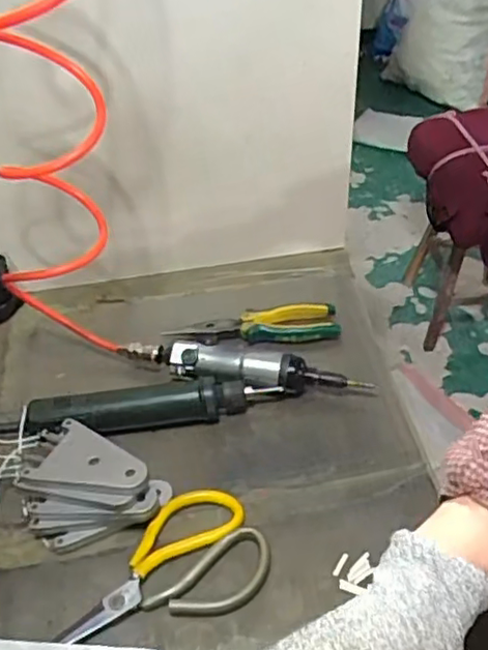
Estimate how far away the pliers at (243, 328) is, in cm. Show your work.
Edges: (164, 332), (340, 332)
True size across the line of sight ≈ 20.3 cm
Size in the image = 340 - 164 = 176 px
Focal length ≈ 650 px
Depth = focal length · true size / size in the image = 650 · 20.3 / 176 = 75.0 cm
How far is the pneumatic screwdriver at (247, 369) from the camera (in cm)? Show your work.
Edges: (127, 354), (371, 384)
True size across the line of sight ≈ 26.1 cm
Size in the image = √((371 - 127)² + (384 - 354)²) = 246 px
Depth = focal length · true size / size in the image = 650 · 26.1 / 246 = 69.0 cm
